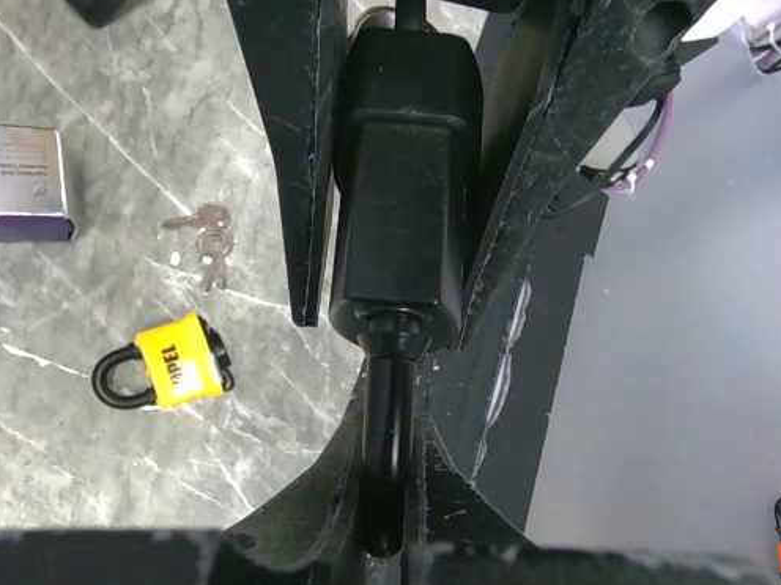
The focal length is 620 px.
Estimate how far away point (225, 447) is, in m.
0.366
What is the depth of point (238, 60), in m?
0.409
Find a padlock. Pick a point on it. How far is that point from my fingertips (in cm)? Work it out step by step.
Where the fingertips would meet: pixel (395, 429), depth ≈ 14.9 cm
Padlock: pixel (181, 353), depth ≈ 33.5 cm
Forward = object depth − fingertip depth = 33.5 − 14.9 = 18.6 cm
Right of the fingertips ≈ -12.4 cm
Down from the fingertips ≈ -1.9 cm
Total distance = √(forward² + right² + down²) = √(18.6² + (-12.4)² + (-1.9)²) = 22.4 cm
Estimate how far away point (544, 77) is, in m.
0.094
